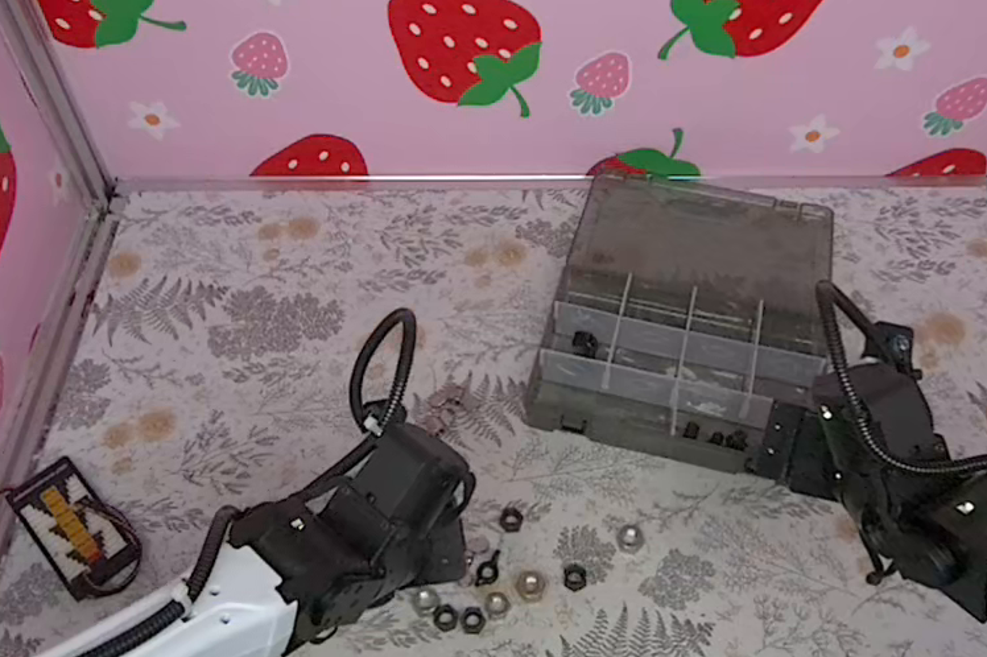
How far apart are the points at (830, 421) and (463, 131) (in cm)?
67.7
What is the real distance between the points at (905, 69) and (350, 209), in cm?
69.5
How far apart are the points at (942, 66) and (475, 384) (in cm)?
67.3
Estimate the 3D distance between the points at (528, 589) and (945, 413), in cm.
48.9
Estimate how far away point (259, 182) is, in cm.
126.4
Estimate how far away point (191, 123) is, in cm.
120.1
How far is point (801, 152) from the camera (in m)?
1.24
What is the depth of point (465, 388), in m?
1.04
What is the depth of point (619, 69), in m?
1.14
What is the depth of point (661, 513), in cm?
95.1
